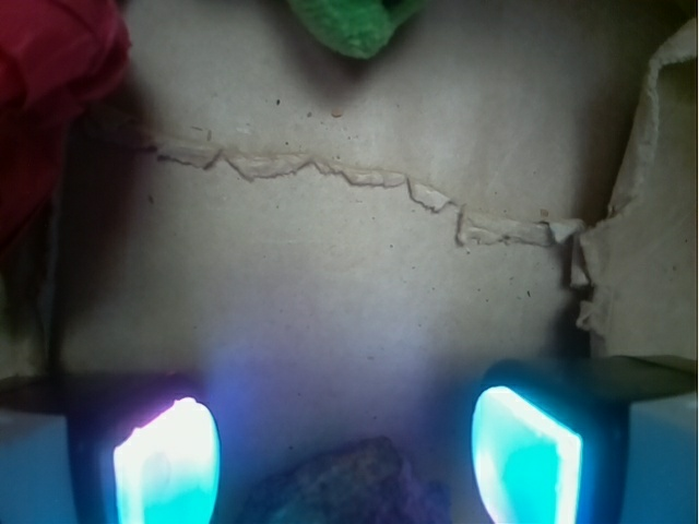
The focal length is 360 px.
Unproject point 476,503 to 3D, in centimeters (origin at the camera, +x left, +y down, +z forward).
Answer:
(-3.3, 5.4, 7.8)

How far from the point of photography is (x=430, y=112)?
0.074 m

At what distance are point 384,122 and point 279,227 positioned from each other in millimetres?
30

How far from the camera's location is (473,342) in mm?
78

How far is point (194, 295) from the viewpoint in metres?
0.066

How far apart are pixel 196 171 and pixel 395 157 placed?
3.9 centimetres

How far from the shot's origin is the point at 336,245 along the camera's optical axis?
7.1cm

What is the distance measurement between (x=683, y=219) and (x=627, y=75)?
0.040 meters

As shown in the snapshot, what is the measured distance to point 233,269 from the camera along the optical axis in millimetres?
67

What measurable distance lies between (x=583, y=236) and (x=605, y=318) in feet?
0.057

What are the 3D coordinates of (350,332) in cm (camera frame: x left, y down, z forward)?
(-0.4, 1.3, 7.2)

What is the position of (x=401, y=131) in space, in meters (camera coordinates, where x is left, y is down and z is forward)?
(-0.014, -0.028, 0.073)

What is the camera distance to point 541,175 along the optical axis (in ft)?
0.261

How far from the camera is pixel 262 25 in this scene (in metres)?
0.067

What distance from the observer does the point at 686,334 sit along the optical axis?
88mm

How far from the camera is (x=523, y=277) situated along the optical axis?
8.0 cm

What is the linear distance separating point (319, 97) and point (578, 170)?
0.205 feet

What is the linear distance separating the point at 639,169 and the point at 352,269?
5.9cm
